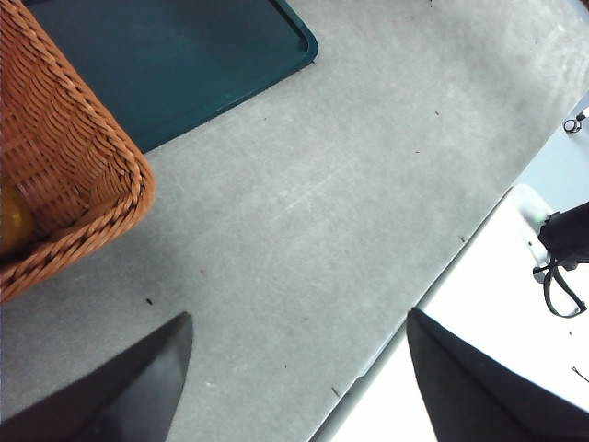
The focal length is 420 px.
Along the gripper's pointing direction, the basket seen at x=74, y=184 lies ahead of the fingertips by 17.8 centimetres.
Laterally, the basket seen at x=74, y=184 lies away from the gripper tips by 15.9 centimetres to the left.
